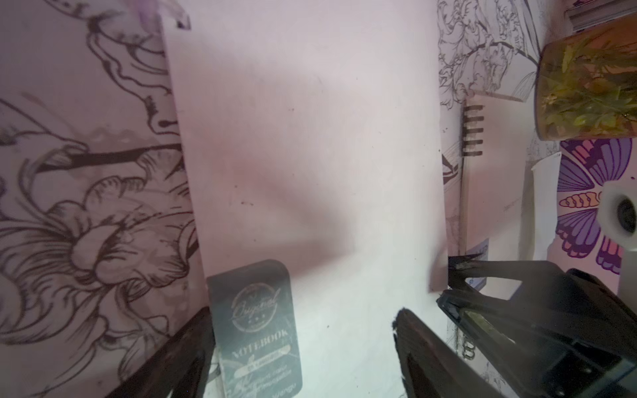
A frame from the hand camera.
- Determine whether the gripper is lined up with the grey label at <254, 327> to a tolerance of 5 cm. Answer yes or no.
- yes
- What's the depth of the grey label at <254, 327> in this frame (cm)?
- roughly 10.1 cm
